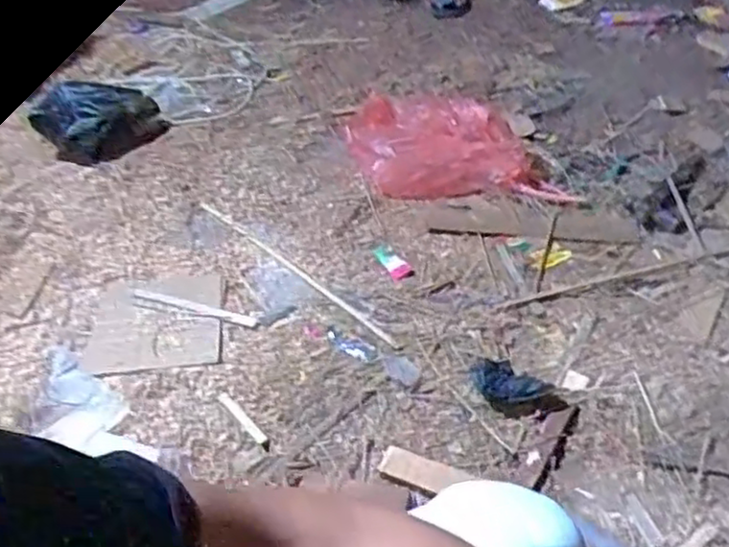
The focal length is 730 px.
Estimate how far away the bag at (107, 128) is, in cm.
142.8
